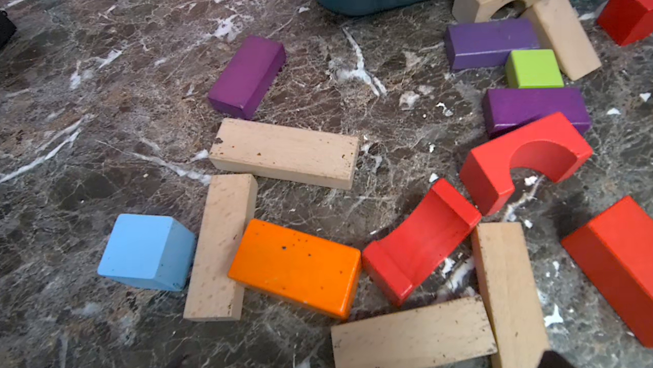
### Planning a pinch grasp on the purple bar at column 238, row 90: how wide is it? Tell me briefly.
Around 1.3 inches across.

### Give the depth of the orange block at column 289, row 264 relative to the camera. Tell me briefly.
Close to 6.5 inches.

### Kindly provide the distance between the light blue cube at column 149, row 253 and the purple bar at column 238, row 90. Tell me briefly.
Somewhere around 4.4 inches.

